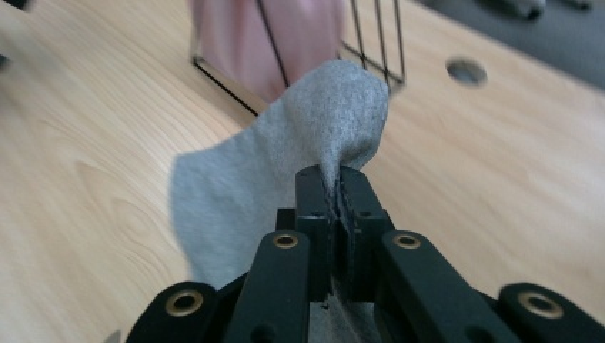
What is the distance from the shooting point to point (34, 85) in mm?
328

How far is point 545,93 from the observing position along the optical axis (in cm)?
36.6

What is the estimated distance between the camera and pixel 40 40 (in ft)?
1.202

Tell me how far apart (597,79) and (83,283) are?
5.922 ft

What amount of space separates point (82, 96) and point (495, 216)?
0.424 meters

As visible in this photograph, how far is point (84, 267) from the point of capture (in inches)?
9.20

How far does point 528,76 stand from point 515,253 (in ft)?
0.801

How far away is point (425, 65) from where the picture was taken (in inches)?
15.01

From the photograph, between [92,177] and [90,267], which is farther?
[92,177]

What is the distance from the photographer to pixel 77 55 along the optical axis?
1.169ft

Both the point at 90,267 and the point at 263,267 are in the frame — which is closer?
the point at 263,267

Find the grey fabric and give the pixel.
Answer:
(314, 135)

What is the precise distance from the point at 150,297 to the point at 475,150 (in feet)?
1.050

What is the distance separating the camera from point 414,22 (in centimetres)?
43.0

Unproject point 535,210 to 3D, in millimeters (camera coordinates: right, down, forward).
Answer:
(213, 36, 280)

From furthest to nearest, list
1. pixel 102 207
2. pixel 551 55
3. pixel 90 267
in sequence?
pixel 551 55
pixel 102 207
pixel 90 267

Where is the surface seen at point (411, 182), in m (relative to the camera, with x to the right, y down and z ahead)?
(0.102, 0.010, 0.288)

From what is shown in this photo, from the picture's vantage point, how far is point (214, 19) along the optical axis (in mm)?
255
